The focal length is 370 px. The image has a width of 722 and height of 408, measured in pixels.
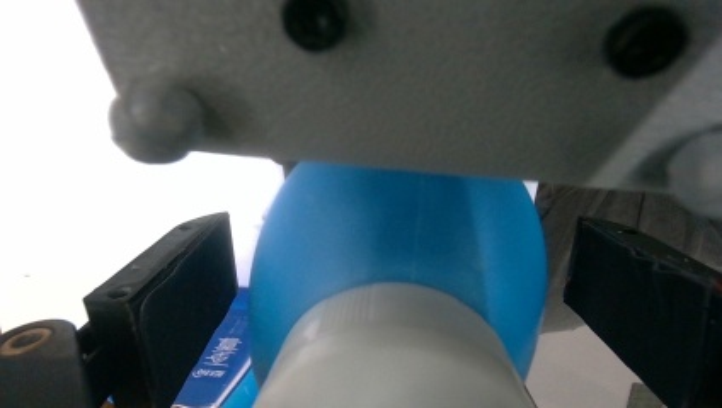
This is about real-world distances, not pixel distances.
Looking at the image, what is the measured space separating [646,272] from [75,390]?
11.6 cm

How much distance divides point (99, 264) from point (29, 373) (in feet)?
1.324

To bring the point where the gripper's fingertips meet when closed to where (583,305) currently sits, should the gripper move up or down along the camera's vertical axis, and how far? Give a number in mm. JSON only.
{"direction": "down", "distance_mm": 22}

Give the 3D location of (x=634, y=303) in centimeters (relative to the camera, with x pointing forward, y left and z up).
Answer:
(8.8, -6.6, -2.4)

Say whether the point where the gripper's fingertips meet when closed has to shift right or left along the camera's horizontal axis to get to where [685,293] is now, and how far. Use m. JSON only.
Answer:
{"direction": "right", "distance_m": 0.057}

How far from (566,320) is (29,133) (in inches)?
24.73

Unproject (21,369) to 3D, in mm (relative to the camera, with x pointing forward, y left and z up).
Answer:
(63, 58, -28)

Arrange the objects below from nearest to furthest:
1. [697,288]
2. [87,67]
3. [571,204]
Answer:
[697,288], [87,67], [571,204]

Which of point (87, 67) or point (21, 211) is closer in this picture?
point (87, 67)

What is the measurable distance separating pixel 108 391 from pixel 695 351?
0.119 metres

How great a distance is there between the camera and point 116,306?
0.072 meters

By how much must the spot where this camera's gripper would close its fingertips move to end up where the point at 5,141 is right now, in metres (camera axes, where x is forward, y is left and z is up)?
(0.250, 0.361, 0.069)

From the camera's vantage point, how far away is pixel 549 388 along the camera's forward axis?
1295 mm

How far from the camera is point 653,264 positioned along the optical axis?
0.083 m

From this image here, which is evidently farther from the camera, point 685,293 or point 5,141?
point 5,141

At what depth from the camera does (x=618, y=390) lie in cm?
127.5

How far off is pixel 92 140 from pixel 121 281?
356mm

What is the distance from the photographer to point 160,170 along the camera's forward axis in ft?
1.184

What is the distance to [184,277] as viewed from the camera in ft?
0.299

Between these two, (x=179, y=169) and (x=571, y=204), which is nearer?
(x=179, y=169)

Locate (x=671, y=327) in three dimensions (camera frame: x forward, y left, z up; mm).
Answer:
(79, -67, -26)

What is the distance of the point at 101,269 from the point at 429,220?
0.437 metres

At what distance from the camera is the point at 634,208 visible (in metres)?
0.438

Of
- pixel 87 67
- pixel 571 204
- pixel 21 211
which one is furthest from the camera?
pixel 571 204

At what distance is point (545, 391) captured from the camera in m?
1.301

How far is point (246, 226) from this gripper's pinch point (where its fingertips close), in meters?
0.288

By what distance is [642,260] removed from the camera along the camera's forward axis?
0.280ft
